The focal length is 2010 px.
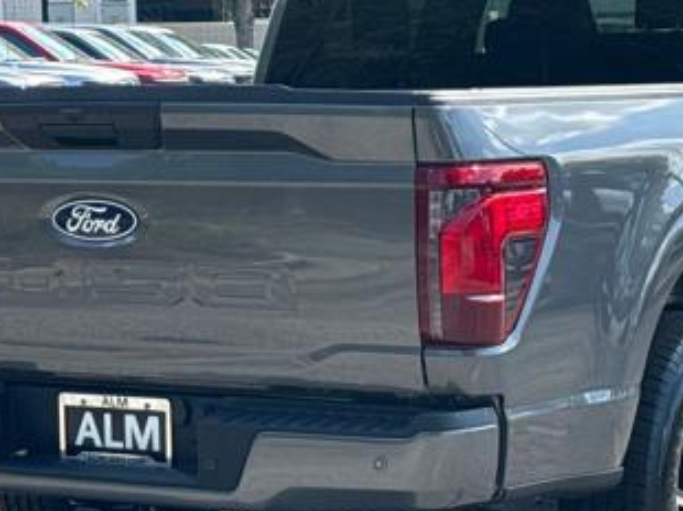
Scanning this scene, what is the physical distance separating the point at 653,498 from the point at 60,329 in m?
1.41

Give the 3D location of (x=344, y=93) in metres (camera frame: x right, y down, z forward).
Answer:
(0.01, -0.34, 4.22)

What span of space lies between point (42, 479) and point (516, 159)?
130 centimetres

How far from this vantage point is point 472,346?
164 inches

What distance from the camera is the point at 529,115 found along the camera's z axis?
4326 mm

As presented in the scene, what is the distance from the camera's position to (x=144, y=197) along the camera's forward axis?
174 inches

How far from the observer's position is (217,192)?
4.32m

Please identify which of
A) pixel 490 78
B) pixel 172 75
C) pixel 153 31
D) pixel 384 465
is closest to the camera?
pixel 384 465

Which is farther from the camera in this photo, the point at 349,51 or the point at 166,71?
the point at 166,71

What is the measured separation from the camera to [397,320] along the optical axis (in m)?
4.17

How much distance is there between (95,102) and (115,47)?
27.1 m

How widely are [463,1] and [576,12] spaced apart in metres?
0.39

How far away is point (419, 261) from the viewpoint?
4139 millimetres

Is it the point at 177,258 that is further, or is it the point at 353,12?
the point at 353,12

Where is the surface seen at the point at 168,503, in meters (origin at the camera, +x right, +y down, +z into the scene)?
(-0.38, 0.54, 4.43)

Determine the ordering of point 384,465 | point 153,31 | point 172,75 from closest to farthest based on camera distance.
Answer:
point 384,465 < point 172,75 < point 153,31

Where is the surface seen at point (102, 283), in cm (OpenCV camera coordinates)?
(-53, 6, 449)

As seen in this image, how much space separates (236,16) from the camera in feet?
174

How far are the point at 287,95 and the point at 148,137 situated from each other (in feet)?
1.15

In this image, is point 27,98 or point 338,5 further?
point 338,5

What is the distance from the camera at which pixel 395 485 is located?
4.15 m

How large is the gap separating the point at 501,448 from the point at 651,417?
0.57 metres

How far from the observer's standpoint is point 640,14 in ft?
19.7
